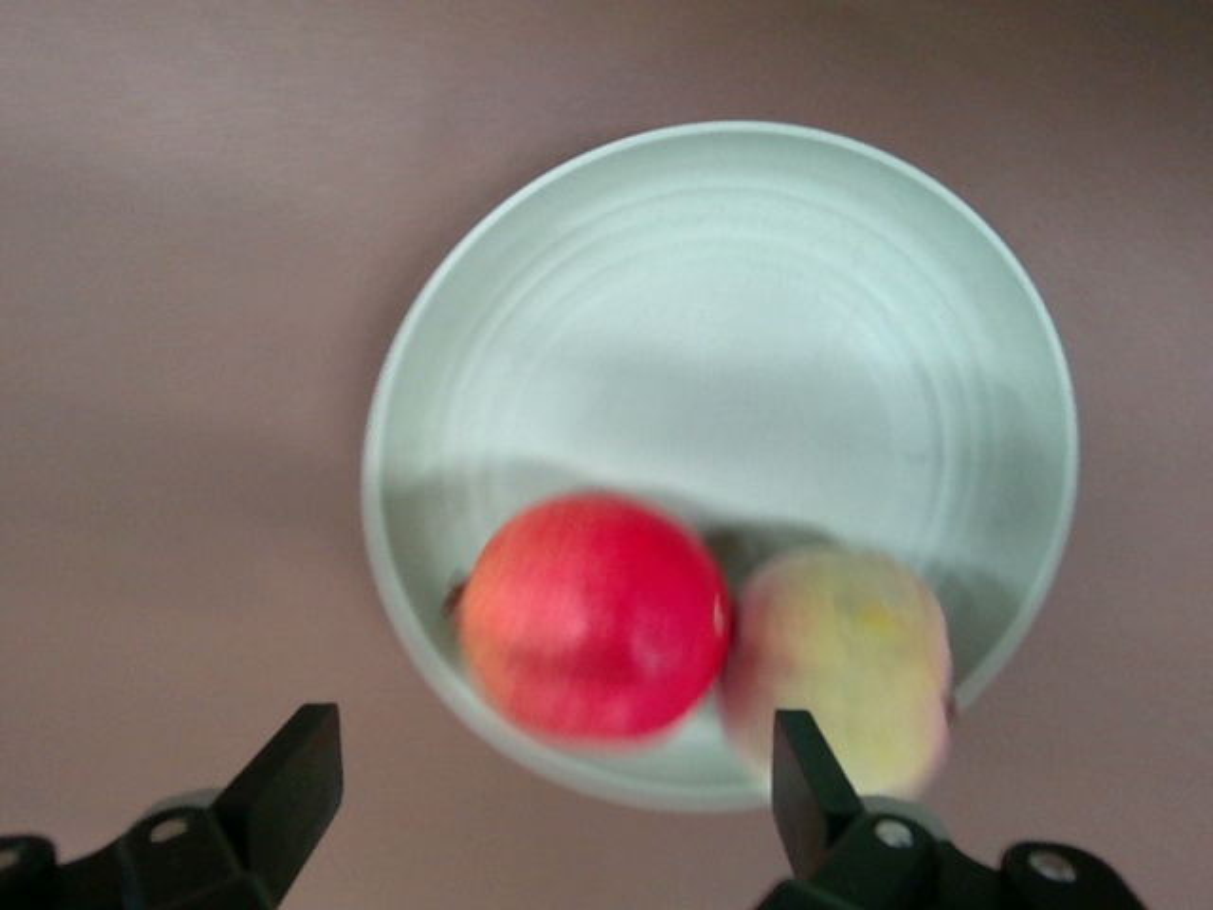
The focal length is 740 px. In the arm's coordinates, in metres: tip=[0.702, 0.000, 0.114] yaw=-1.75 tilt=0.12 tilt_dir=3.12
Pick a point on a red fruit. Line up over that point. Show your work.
Red fruit: pixel (592, 615)
Spot straight below the gripper: (567, 650)
Offset right in the image ≈ 0.007 m
Offset up in the image ≈ 0.009 m
Image right, in the arm's axes = (cos(yaw), sin(yaw)) = (cos(-1.75), sin(-1.75)) = (-0.178, -0.984)
Image up, in the arm's axes = (-sin(yaw), cos(yaw)) = (0.984, -0.178)
Move = offset right * image right + offset up * image up = 0.007 * (-0.178, -0.984) + 0.009 * (0.984, -0.178) = (0.008, -0.008) m
New position = tip + move = (0.702, 0.000) + (0.008, -0.008) = (0.710, -0.008) m
Distance to move = sqrt(0.008^2 + (-0.008)^2) = 0.011 m
Lined up before moving (within 0.02 m)? 0.011 < 0.02, so yes
